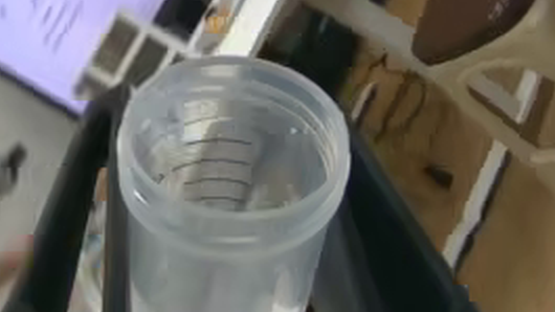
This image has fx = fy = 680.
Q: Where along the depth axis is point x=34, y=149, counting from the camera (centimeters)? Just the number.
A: 270.9
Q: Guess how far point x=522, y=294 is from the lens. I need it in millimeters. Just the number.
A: 1462
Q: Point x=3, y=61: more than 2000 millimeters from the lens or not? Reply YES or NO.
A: YES
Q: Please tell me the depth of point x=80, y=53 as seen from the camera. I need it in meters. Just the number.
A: 2.640
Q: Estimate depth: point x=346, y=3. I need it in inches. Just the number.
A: 63.2
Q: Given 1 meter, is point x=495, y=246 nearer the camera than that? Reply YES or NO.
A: NO
